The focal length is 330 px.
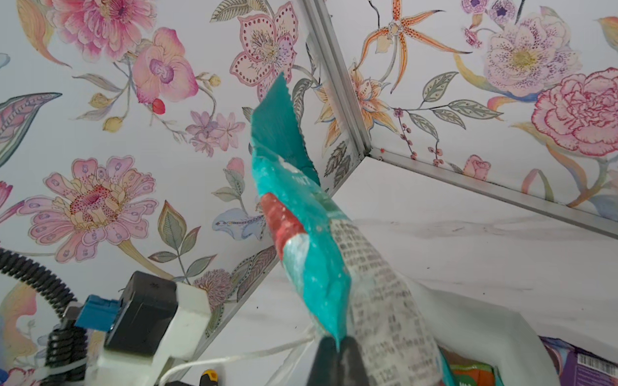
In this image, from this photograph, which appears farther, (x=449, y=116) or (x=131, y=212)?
(x=449, y=116)

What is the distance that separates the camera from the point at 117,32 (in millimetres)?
437

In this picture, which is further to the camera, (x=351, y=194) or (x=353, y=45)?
(x=351, y=194)

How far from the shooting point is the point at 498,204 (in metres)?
0.56

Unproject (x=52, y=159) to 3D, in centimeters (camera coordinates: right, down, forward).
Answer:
(-32.0, -4.2, 44.1)

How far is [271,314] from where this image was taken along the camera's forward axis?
60.7 cm

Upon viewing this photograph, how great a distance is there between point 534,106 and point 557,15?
12.9cm

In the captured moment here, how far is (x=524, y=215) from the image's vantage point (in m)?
0.53

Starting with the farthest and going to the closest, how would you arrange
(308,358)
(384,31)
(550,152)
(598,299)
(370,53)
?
(370,53)
(384,31)
(550,152)
(598,299)
(308,358)

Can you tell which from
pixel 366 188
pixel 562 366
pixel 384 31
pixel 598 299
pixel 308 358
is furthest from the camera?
pixel 366 188

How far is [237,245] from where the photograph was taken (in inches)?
26.51

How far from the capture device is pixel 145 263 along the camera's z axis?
56.4 centimetres

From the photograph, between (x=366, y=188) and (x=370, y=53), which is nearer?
(x=370, y=53)

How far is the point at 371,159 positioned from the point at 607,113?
435 millimetres

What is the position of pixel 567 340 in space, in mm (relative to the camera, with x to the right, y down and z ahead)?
(326, 173, 405)

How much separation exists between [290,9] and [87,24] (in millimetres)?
315

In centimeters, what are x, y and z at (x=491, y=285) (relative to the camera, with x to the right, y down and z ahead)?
(27.2, 12.7, 48.2)

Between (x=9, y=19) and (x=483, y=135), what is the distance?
662 millimetres

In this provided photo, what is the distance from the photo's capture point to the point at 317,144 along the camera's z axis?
2.402 feet

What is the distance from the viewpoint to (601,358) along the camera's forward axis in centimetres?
35.8

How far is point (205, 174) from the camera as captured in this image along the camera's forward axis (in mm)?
583

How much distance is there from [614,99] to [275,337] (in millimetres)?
583

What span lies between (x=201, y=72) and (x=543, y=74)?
19.66 inches
